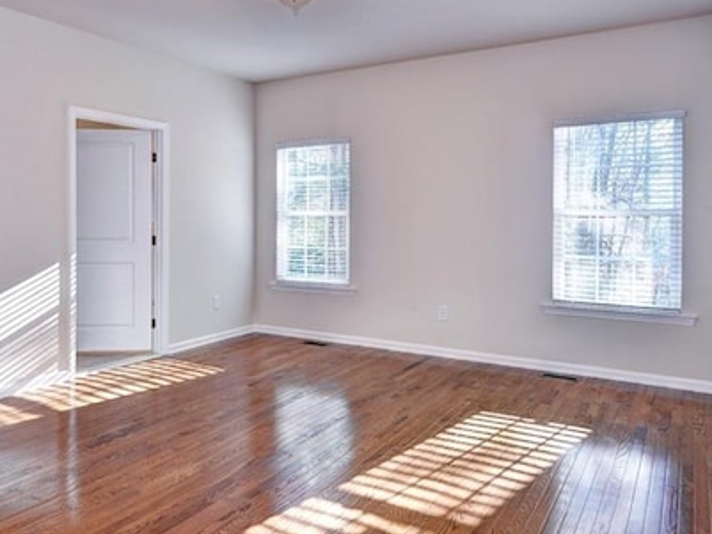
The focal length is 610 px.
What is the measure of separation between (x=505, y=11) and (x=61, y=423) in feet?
12.9

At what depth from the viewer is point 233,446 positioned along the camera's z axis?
322 centimetres

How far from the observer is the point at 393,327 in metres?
5.79

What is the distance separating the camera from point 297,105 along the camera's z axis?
6149 mm

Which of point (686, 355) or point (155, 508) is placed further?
point (686, 355)

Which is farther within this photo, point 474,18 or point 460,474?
point 474,18

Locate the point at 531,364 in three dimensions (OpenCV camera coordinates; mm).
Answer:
(1424, 799, 5154)

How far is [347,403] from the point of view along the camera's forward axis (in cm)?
405

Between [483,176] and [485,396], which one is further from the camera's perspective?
[483,176]

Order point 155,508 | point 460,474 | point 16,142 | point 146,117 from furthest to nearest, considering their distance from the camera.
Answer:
point 146,117, point 16,142, point 460,474, point 155,508

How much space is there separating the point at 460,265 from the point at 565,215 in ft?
3.14

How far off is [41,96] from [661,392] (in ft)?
16.1

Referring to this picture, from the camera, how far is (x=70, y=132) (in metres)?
4.40

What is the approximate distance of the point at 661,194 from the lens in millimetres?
4565

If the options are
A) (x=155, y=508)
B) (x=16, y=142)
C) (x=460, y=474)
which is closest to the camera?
(x=155, y=508)

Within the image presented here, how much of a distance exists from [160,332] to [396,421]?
265cm

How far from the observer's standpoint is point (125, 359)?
5163mm

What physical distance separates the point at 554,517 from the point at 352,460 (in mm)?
975

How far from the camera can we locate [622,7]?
14.0 ft

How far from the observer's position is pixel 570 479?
2942 millimetres

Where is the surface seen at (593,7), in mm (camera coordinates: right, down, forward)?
(1593, -1755, 4245)

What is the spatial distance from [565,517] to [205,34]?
13.2 feet

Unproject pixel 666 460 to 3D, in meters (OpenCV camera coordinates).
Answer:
(1.54, 0.97, 3.22)
